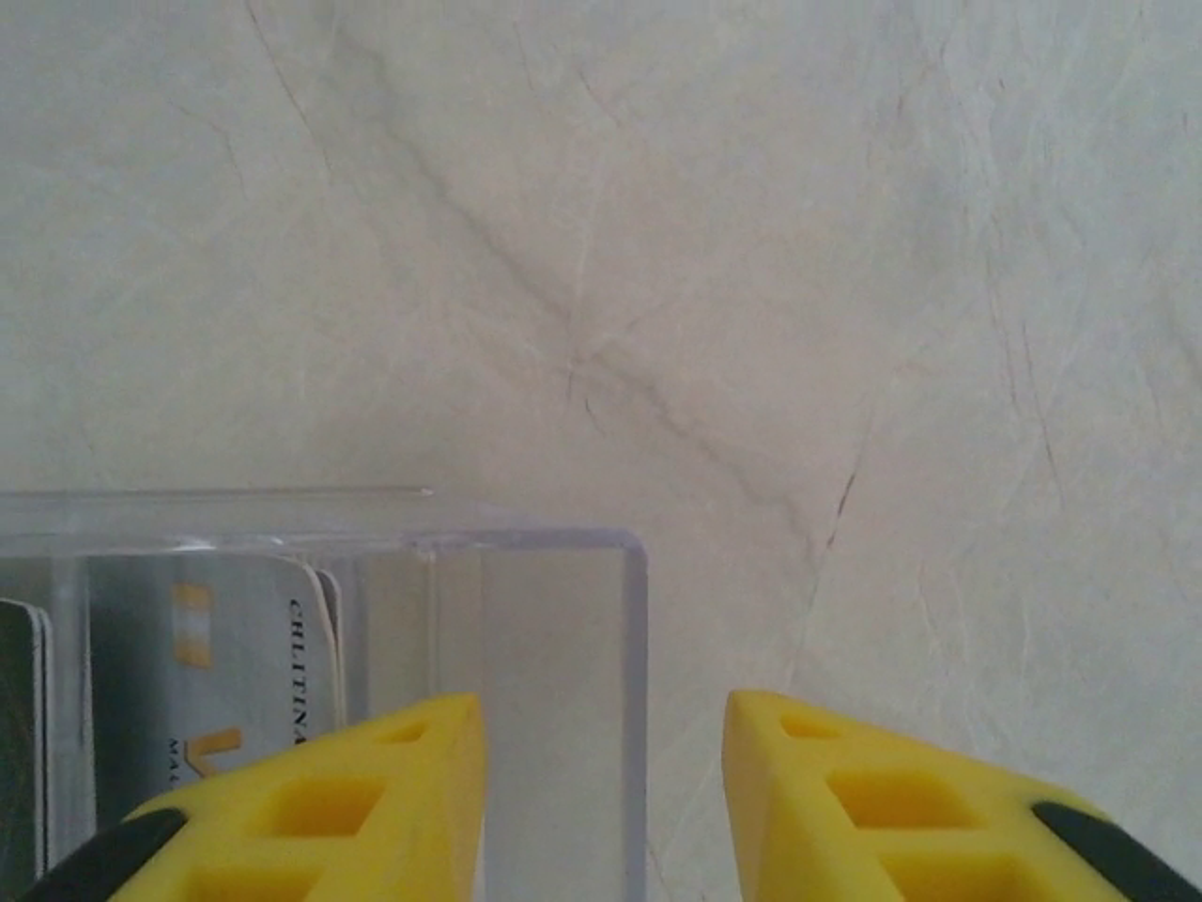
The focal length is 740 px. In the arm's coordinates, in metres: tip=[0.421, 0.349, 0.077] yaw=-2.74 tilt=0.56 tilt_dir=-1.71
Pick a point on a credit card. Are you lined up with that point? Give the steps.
Credit card: at (215, 647)
Where the gripper would land: (514, 632)
Offset right in the image ≈ -0.051 m
Offset up in the image ≈ 0.005 m (measured parallel to the ground, though from here the point appears below the landing spot)
Image right, in the arm's axes = (cos(yaw), sin(yaw)) = (cos(-2.74), sin(-2.74)) = (-0.920, -0.391)
Image up, in the arm's axes = (-sin(yaw), cos(yaw)) = (0.391, -0.920)
Move = offset right × image right + offset up × image up = -0.051 × (-0.920, -0.391) + 0.005 × (0.391, -0.920) = (0.049, 0.015) m
Target = tip + move = (0.421, 0.349) + (0.049, 0.015) = (0.470, 0.364) m
Length of the move = √(0.049² + 0.015²) = 0.051 m
Lined up (within 0.02 m)? 0.051 ≥ 0.02, so no
